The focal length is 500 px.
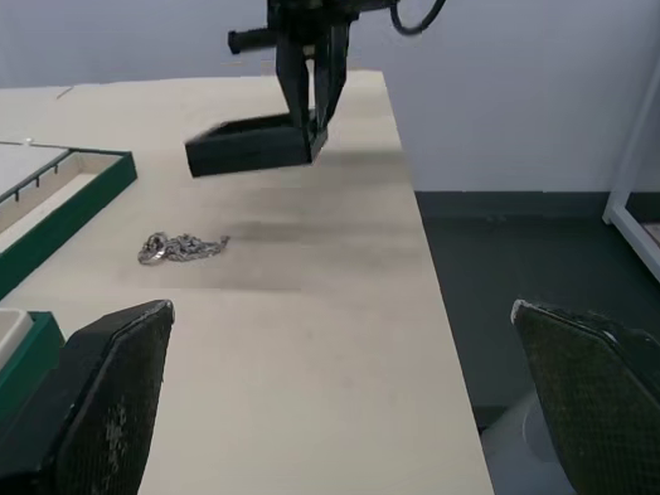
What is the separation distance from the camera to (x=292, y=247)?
0.317 metres

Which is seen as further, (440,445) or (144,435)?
(440,445)

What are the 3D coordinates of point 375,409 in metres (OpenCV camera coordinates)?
(0.020, 0.071, 0.215)

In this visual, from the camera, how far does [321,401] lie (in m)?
0.219

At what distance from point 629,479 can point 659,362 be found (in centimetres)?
1.7

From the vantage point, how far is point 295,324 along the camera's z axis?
0.853 feet

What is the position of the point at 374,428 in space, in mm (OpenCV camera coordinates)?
(18, 76, 207)

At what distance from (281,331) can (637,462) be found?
0.657 feet

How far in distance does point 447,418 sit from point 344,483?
5.3cm

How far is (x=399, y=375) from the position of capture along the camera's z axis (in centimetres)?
23.1

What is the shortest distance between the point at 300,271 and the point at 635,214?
148.8 cm

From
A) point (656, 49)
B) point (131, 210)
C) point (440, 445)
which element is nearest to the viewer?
point (440, 445)

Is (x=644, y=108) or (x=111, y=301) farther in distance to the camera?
(x=644, y=108)

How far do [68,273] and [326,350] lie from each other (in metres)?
0.175

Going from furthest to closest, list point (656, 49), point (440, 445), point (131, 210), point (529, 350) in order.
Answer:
point (656, 49) → point (131, 210) → point (440, 445) → point (529, 350)

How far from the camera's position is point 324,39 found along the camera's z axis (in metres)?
0.280

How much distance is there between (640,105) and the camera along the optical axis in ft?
4.309

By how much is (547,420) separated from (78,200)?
1.118ft

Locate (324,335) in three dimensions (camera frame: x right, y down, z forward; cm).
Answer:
(-0.3, 4.5, 25.3)

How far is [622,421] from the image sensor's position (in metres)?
0.070

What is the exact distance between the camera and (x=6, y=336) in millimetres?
172

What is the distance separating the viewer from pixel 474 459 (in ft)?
0.640

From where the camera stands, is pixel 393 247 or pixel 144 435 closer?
pixel 144 435
